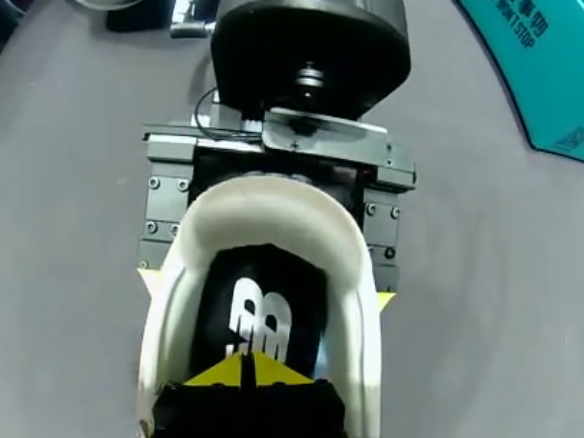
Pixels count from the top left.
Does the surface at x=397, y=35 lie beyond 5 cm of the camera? Yes
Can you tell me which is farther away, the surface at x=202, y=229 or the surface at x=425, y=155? The surface at x=425, y=155
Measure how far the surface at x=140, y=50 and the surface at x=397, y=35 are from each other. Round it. 24 cm
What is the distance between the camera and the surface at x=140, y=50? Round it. 22 cm
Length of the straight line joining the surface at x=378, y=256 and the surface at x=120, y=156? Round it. 18 cm
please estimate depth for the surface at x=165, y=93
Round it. 21 cm
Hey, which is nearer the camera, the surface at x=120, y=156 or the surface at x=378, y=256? The surface at x=378, y=256
